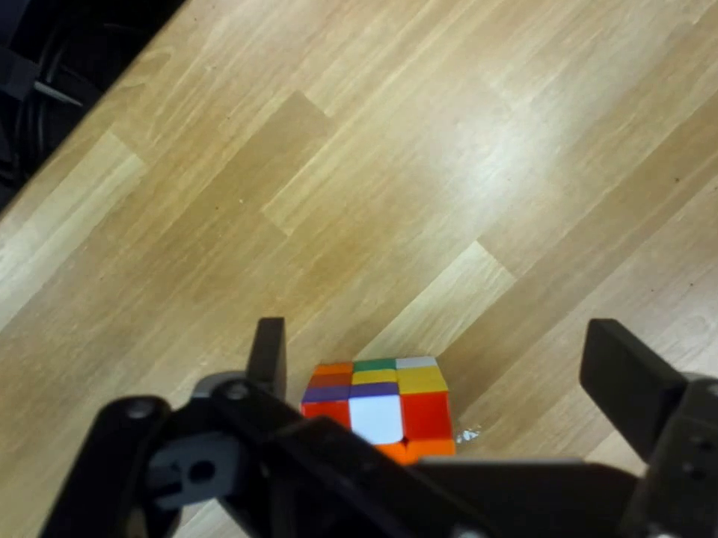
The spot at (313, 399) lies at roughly 7.9in from the camera.
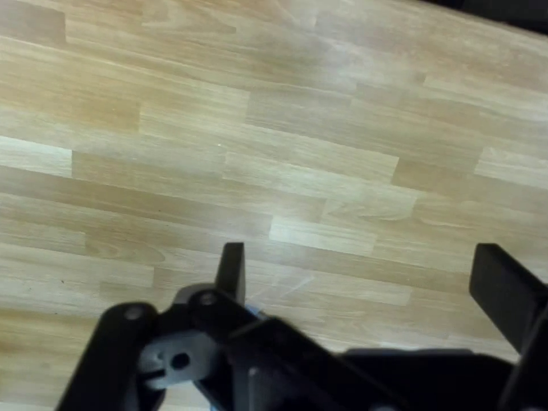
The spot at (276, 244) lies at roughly 16.2in from the camera.
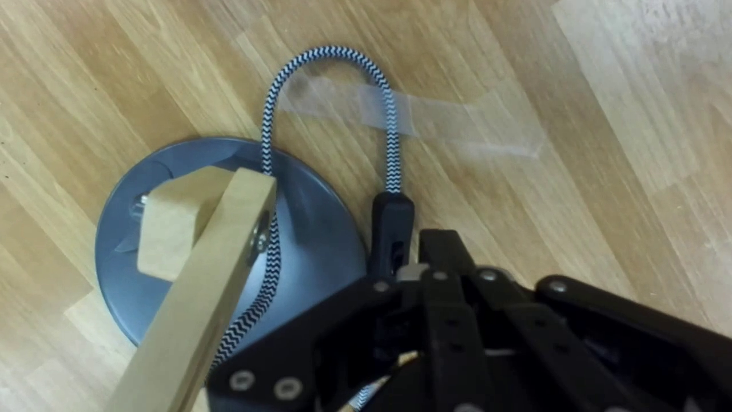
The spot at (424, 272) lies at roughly 5.2in from the camera.
